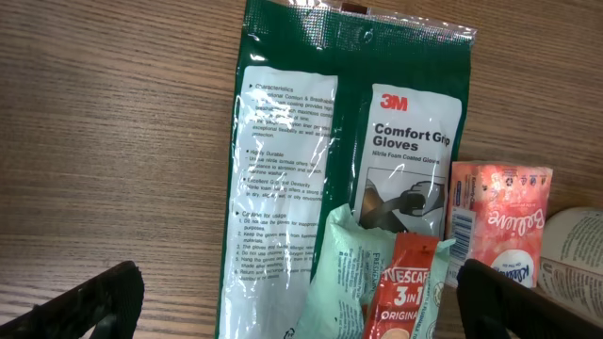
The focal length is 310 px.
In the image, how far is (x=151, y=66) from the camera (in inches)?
6.53

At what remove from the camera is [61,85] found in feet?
0.53

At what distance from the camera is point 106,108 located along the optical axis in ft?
0.54

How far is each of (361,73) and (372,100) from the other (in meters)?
0.02

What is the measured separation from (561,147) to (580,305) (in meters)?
0.10

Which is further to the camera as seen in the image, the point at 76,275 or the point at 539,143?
the point at 539,143

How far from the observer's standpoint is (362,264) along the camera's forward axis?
136 millimetres

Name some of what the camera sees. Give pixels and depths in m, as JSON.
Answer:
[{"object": "red sachet", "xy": [400, 292], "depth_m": 0.131}, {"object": "pink tissue packet", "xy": [498, 221], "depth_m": 0.166}, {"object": "mint-green packet", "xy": [344, 273], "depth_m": 0.139}, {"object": "green glove packet", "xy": [282, 169], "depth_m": 0.166}]

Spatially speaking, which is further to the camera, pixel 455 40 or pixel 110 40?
pixel 455 40

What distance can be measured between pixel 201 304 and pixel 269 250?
56 mm

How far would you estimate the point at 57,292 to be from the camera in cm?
16.8

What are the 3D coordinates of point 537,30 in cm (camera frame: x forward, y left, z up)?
(19.4, -15.1, 9.0)

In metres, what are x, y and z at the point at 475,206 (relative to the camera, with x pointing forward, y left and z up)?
(0.165, -0.094, -0.020)

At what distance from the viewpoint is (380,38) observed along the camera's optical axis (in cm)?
17.7

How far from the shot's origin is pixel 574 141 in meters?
0.20

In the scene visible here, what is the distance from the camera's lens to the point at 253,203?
0.539ft

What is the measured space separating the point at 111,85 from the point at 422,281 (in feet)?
0.61
